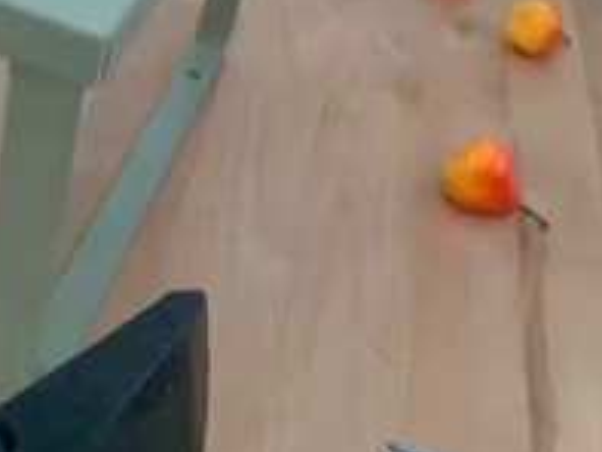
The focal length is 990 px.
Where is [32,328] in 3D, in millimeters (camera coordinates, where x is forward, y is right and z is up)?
(242, -64, -24)

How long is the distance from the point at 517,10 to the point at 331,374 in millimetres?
265

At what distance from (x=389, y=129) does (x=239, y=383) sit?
6.38 inches

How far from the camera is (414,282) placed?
0.382m

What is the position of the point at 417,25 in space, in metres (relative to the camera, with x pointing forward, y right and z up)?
(0.515, 0.061, 0.106)

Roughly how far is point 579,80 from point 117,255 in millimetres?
292

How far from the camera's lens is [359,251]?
384mm

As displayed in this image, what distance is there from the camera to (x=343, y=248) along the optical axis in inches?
15.07

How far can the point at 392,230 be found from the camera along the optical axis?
1.305ft

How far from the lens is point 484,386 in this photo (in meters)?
0.355

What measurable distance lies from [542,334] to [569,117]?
0.511 feet

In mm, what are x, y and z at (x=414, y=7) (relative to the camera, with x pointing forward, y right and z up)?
(527, 61, 119)

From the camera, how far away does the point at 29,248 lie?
22.1 centimetres

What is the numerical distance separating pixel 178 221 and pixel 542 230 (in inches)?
6.32

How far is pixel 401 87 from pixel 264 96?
0.074 m

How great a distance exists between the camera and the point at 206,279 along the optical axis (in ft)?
1.151

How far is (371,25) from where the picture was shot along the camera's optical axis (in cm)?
50.1

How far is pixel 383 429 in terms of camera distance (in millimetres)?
330
